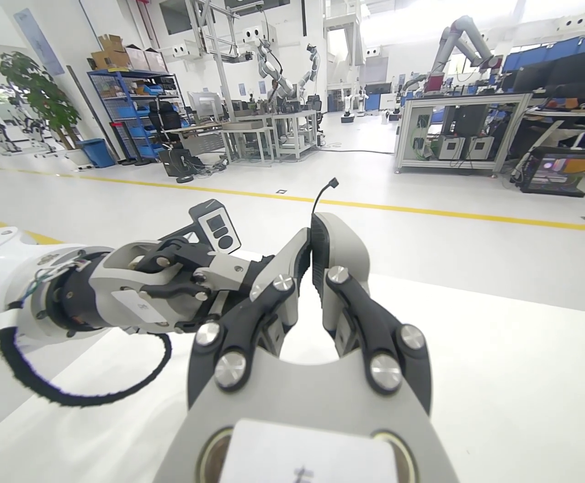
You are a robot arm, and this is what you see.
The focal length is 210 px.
Seen from the camera, point x=171, y=192 lies at a depth of 292 cm.
Point x=240, y=40 sits 377 cm from the camera.
The real-world distance between point x=327, y=110 and point x=240, y=40 is approximately 298 cm.
Point x=327, y=110 appears at a camera distance of 614 cm.
Point x=161, y=29 sits 515 cm from the camera.
Looking through the camera, point x=184, y=157 is about 338 cm away.
In camera coordinates, point x=267, y=208 has a depth of 231 cm.
Measured point to point, point x=88, y=121 and point x=184, y=157 are 227 cm apart.
